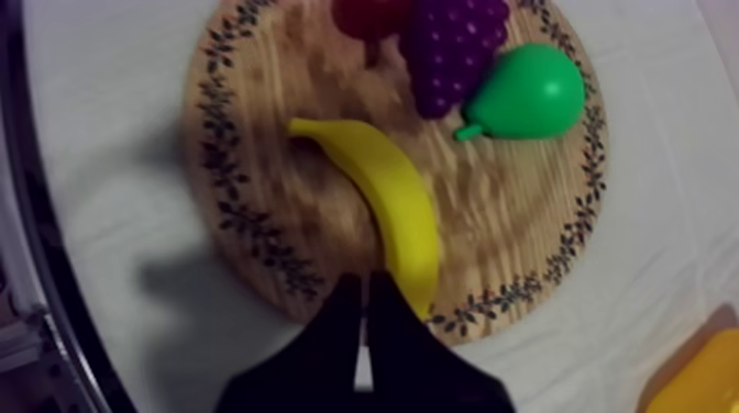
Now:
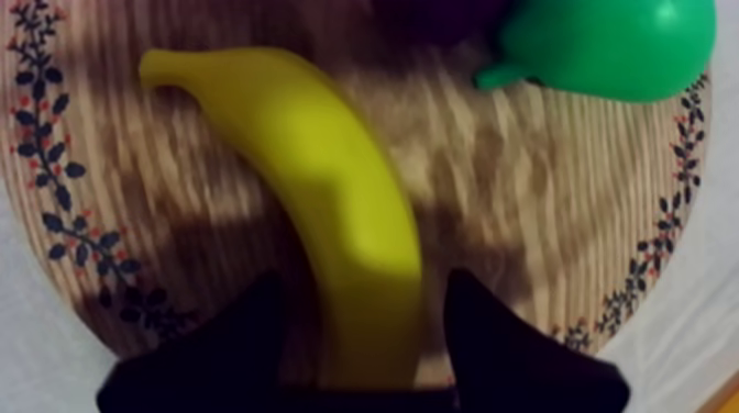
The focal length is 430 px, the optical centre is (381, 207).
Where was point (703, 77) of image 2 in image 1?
[601, 122]
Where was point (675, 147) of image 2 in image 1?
[583, 166]
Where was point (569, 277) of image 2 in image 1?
[520, 244]
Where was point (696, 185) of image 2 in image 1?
[603, 189]
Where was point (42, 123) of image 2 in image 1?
[220, 151]
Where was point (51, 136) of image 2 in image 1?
[226, 159]
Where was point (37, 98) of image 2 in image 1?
[219, 137]
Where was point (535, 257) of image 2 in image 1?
[497, 232]
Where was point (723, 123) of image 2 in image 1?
[626, 151]
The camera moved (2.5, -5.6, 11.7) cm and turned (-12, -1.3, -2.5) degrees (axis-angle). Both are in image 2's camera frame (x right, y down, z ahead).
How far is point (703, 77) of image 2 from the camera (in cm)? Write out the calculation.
Match in image 1: (601, 122)
Lens distortion: too large to triangulate
Estimated depth: about 15.8 cm
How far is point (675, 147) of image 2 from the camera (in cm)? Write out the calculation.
Match in image 1: (583, 166)
Lens distortion: too large to triangulate
Estimated depth: about 16.2 cm
